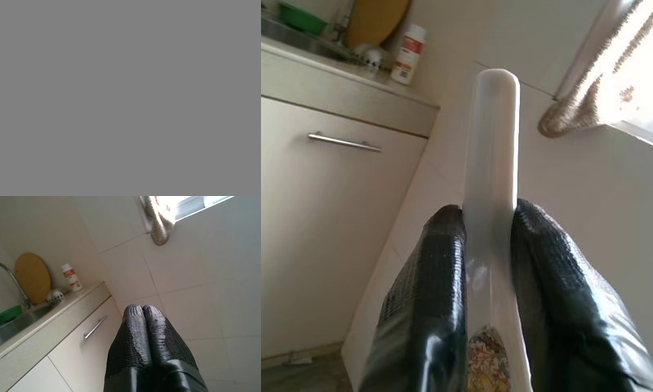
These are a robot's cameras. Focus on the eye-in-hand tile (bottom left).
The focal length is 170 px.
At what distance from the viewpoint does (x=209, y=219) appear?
50.5 centimetres

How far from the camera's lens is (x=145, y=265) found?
0.65 m

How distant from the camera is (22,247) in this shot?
0.85 m

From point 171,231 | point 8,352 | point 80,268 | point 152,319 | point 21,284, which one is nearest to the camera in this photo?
point 152,319

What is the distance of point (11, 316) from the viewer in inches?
31.68

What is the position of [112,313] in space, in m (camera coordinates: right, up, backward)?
(-0.079, -0.090, -0.761)

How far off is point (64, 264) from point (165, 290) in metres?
0.51

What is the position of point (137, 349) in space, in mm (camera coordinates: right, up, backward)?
(3, -20, -60)

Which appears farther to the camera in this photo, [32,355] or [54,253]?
[54,253]

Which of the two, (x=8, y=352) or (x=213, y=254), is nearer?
(x=8, y=352)

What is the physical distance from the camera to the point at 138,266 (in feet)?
2.17

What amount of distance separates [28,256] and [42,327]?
56.2cm

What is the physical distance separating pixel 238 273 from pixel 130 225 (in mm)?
413

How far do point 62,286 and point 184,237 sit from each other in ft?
2.10

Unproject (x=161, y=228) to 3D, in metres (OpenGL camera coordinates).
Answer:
(0.102, 0.211, -0.520)

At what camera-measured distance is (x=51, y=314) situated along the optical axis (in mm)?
542

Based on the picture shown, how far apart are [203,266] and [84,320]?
1.560 ft

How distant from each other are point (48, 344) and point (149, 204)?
53.6cm

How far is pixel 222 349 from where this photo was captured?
0.70 m

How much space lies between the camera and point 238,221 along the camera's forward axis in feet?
1.58

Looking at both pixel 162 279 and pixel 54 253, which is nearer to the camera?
pixel 162 279

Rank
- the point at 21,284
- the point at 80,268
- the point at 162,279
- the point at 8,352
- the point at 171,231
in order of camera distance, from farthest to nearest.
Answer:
the point at 21,284
the point at 80,268
the point at 162,279
the point at 171,231
the point at 8,352

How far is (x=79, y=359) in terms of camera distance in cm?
56.3
